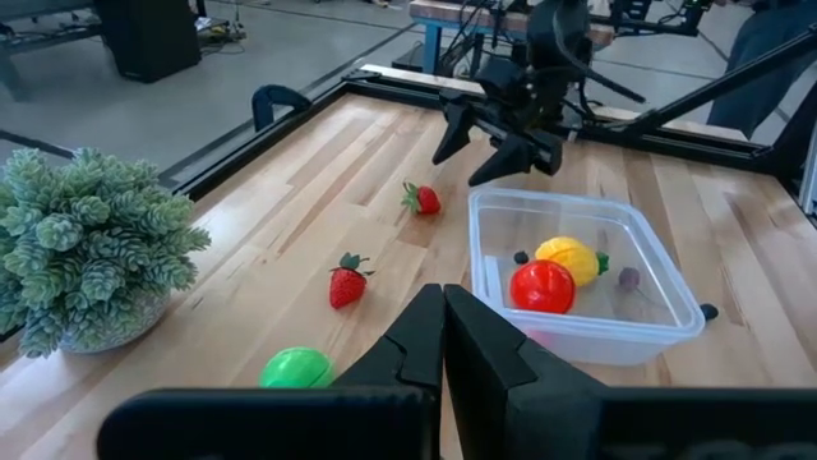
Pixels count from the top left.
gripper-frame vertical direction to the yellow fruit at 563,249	down
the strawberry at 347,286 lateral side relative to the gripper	left
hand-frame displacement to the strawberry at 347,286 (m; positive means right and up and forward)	-0.067, -0.113, 0.231
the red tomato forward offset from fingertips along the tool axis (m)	0.213
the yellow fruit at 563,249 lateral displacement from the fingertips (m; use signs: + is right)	0.131
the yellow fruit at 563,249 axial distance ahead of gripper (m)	0.262
